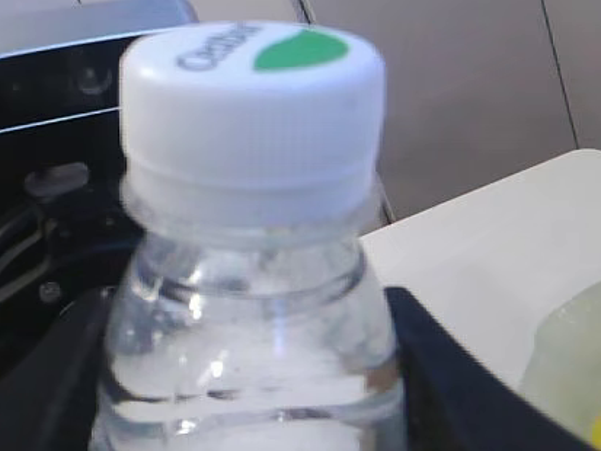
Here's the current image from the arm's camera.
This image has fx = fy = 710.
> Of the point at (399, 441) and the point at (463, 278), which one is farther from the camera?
The point at (463, 278)
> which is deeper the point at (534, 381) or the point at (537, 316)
The point at (537, 316)
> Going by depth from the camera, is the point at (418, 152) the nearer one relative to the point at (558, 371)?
No
